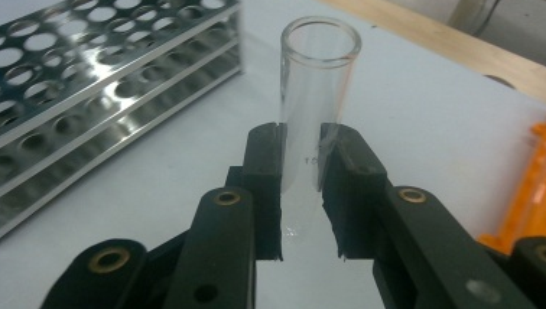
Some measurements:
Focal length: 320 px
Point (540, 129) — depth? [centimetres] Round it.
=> 27 centimetres
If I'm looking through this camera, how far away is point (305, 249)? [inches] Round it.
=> 8 inches
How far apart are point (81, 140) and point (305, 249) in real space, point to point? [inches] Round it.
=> 7 inches
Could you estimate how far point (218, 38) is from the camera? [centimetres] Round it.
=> 27 centimetres
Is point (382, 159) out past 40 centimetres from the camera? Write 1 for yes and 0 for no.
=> 0
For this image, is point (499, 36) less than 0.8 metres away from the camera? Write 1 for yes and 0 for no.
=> 0
